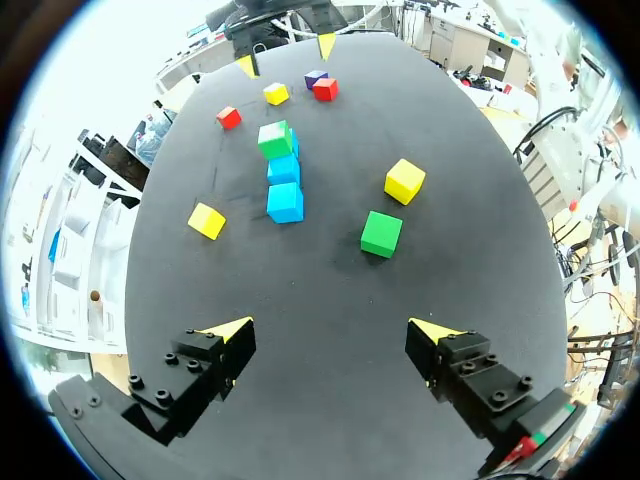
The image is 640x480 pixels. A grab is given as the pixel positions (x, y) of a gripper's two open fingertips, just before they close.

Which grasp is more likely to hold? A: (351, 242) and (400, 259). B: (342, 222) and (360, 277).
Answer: A

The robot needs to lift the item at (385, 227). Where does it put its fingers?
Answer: [[354, 230], [405, 247]]

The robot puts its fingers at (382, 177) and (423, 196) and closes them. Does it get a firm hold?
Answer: Yes

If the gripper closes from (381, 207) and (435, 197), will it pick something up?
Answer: No

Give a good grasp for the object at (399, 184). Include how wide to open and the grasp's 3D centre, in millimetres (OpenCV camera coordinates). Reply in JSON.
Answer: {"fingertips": [[383, 173], [423, 201]], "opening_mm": 53, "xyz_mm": [79, -62, 211]}

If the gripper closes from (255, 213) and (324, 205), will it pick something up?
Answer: Yes

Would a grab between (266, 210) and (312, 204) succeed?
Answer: Yes

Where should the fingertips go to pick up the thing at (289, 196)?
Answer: [[265, 211], [313, 204]]

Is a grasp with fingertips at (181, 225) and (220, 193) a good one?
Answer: No

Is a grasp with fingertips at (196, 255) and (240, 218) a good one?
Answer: No

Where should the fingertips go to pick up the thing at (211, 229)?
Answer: [[210, 203], [217, 244]]

